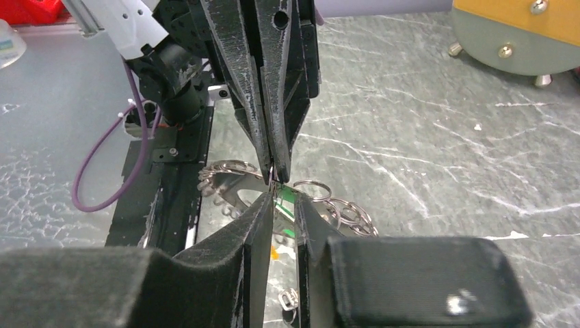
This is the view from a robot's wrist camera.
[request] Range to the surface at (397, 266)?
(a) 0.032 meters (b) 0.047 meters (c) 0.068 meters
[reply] a
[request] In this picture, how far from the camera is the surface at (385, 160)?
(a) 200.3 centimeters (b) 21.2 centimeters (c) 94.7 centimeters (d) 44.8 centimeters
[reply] d
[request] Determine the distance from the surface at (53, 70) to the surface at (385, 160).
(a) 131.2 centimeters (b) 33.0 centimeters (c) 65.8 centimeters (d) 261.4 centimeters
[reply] c
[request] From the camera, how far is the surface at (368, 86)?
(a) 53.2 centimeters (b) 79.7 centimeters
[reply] a
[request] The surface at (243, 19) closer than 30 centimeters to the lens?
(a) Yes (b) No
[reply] a
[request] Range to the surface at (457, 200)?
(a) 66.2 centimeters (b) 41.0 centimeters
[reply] b
